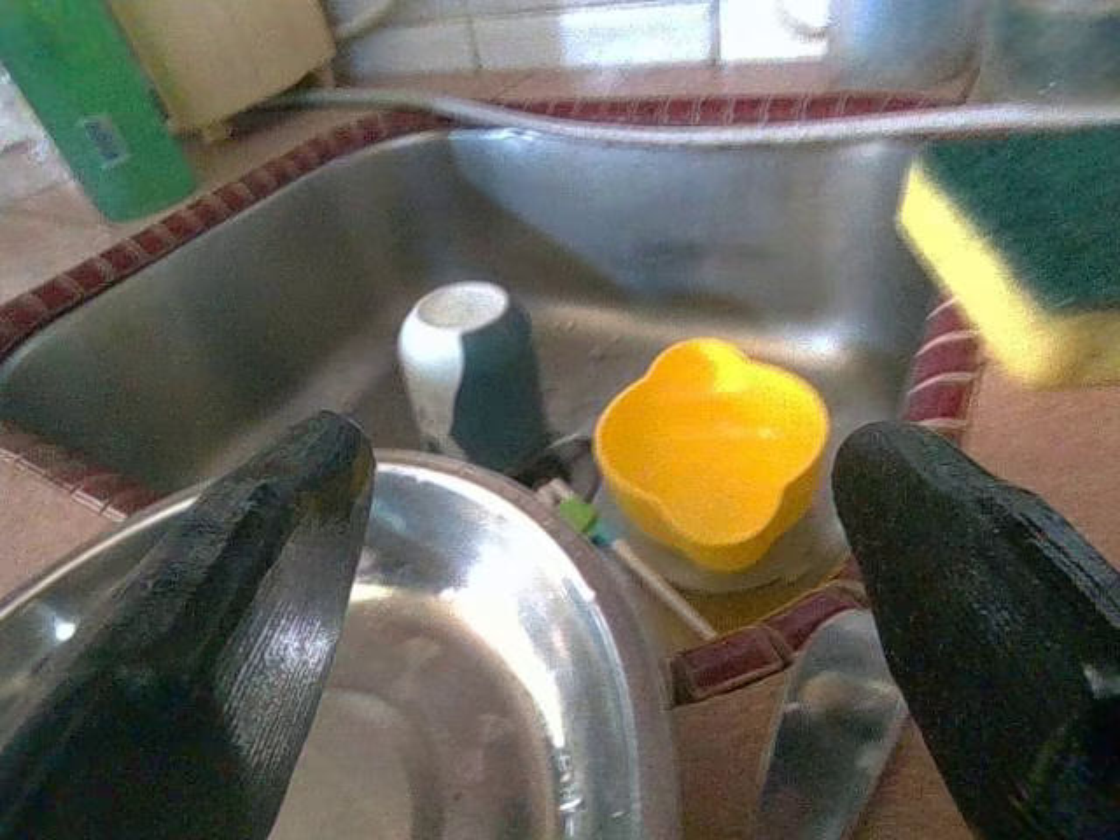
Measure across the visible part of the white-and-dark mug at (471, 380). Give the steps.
Physical size ≈ 7.6 cm
Edges: (408, 392), (538, 369)
Size in the image = √((538 - 408)² + (392 - 369)²) = 132 px
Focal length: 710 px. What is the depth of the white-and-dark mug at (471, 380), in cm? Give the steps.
Depth = focal length · physical size / size in the image = 710 · 7.6 / 132 = 40.9 cm
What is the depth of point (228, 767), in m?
0.063
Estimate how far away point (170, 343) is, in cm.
40.7
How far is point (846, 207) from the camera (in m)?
0.352
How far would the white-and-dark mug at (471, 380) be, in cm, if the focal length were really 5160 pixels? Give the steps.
Depth = focal length · physical size / size in the image = 5160 · 7.6 / 132 = 297.1 cm
